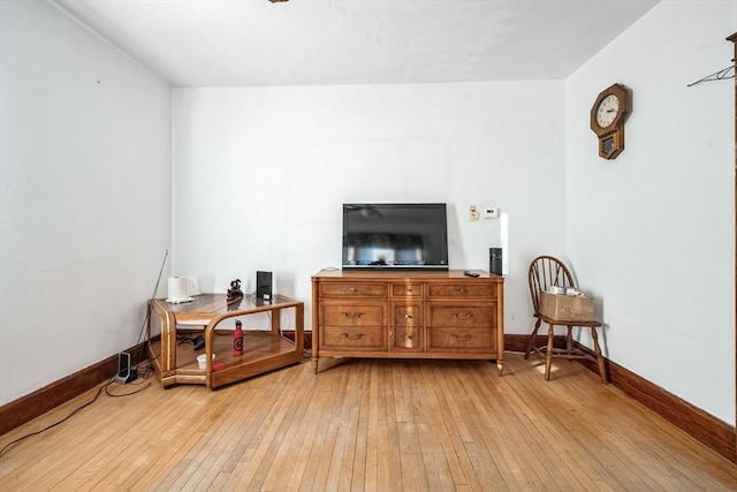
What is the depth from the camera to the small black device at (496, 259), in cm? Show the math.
Opposite edges: (495, 247), (495, 274)
Actual size across the view ≈ 22.5 cm
Size in pixels = 274 − 247 = 27 px
Focal length ≈ 300 px
Distance = focal length × actual size / size in pixels = 300 × 22.5 / 27 = 250.0 cm
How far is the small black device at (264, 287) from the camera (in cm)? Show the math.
Opposite edges: (264, 271), (264, 300)
Actual size across the view ≈ 26.6 cm
Size in pixels = 300 − 271 = 29 px
Distance = focal length × actual size / size in pixels = 300 × 26.6 / 29 = 275.2 cm
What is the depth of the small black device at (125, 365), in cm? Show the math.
Opposite edges: (126, 351), (126, 383)
Actual size across the view ≈ 24.7 cm
Size in pixels = 383 − 351 = 32 px
Distance = focal length × actual size / size in pixels = 300 × 24.7 / 32 = 231.6 cm
